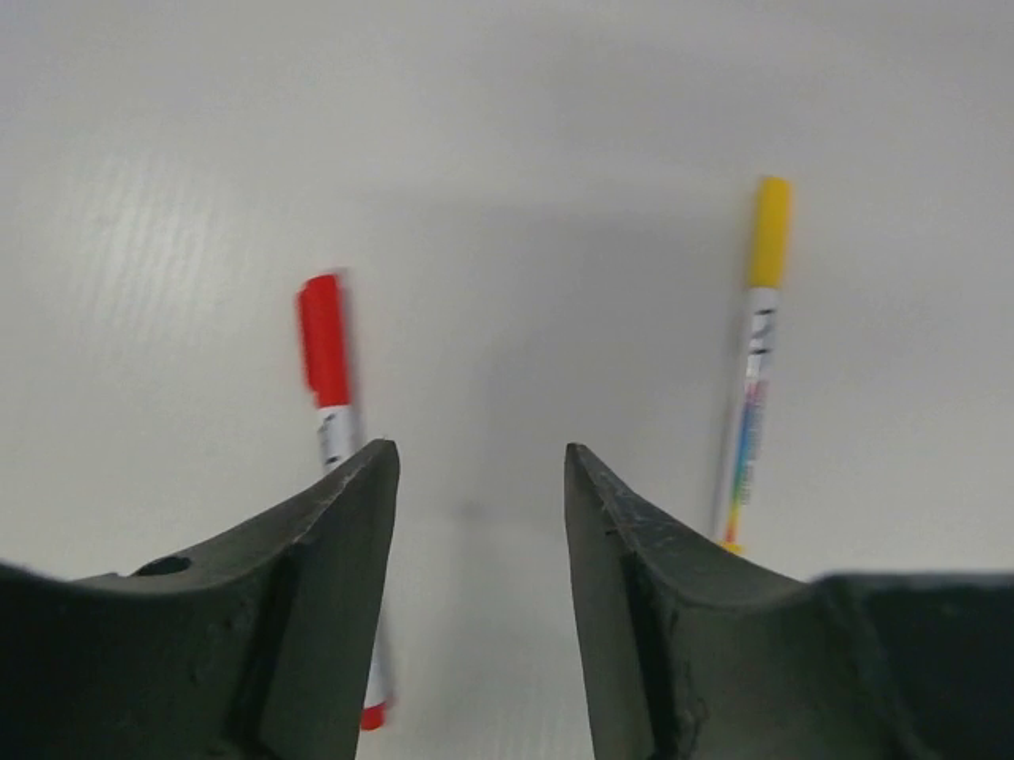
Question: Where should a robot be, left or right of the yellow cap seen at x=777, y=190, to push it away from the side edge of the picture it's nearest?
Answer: right

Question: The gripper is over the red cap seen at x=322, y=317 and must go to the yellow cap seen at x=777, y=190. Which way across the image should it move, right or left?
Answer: right

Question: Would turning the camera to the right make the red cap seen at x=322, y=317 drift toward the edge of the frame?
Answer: yes

